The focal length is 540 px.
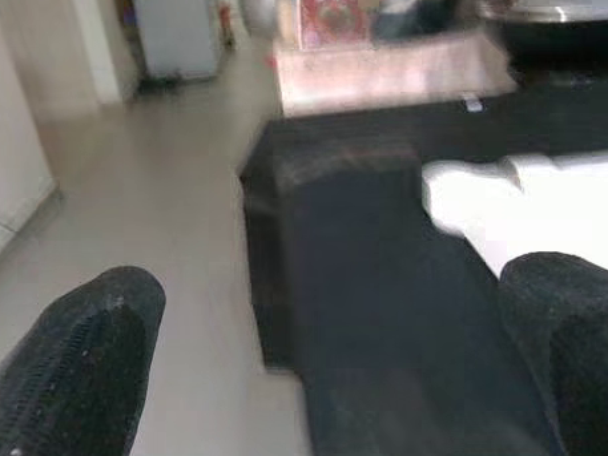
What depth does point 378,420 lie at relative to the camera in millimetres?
317

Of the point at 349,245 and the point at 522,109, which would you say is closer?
the point at 349,245

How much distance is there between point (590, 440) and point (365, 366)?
28.6cm

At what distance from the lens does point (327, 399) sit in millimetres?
333

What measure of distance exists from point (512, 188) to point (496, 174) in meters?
0.03

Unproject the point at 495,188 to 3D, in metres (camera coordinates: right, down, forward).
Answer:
(0.164, -0.034, 0.465)

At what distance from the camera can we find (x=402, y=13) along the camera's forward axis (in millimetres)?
1173

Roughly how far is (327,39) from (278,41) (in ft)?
0.37

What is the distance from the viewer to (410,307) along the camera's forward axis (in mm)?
401

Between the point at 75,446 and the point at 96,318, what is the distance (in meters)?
0.02

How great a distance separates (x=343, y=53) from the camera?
119.6 cm

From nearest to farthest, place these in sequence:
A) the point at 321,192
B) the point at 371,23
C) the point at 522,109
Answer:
the point at 321,192
the point at 522,109
the point at 371,23

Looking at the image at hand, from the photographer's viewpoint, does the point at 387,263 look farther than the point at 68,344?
Yes

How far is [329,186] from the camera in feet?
1.90

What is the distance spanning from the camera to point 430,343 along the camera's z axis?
0.37 m

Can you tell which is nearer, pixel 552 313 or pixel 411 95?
pixel 552 313

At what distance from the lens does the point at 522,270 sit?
9.4cm

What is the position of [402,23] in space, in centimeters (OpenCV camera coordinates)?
(21.5, -44.6, 118.1)

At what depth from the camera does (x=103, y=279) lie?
86 millimetres

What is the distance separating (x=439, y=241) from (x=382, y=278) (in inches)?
2.91

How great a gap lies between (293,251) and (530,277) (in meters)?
0.39

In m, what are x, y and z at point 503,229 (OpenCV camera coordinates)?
(0.161, 0.001, 0.441)

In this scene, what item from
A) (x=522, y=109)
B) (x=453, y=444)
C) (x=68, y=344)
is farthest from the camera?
(x=522, y=109)
